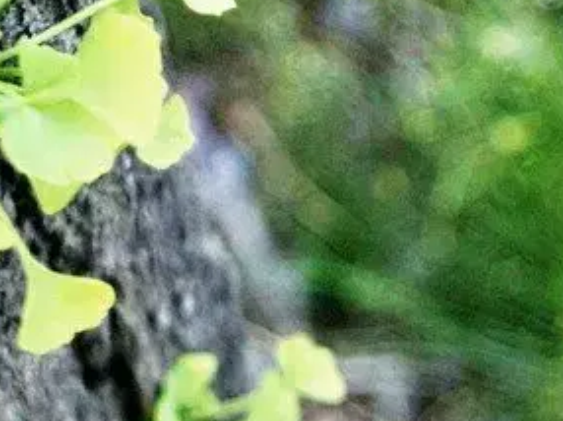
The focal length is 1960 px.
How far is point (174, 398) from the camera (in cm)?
51.2
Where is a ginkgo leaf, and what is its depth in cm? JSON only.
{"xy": [123, 75], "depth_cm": 34.9}
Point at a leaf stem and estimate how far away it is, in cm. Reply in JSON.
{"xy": [67, 22], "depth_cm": 35.1}
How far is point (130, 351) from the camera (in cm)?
50.6
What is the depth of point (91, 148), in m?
0.352
